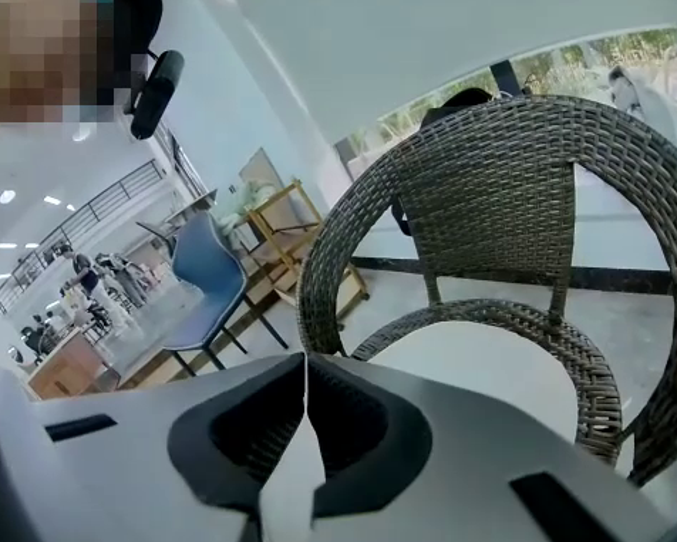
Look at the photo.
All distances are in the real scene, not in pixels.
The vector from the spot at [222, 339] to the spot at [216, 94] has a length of 177.8 centimeters.
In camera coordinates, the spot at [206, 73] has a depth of 97.2 centimeters.
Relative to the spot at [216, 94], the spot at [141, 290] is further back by 240.4 centimeters.
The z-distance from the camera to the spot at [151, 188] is 473.3 centimeters.
